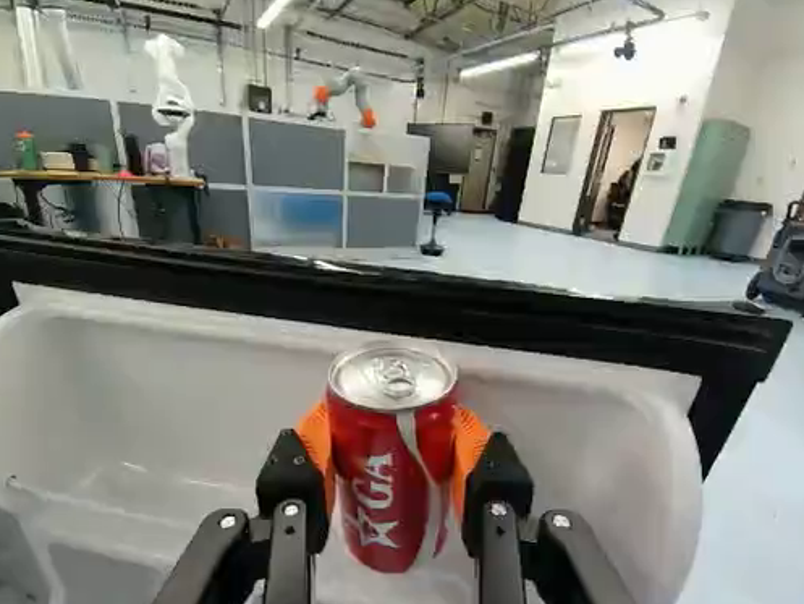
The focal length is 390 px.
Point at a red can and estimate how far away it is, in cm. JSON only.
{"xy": [392, 389], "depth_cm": 16.0}
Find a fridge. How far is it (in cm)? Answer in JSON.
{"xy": [80, 392], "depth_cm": 25.5}
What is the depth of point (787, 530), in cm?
113.7
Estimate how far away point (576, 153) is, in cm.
746.1
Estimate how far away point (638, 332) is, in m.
0.189
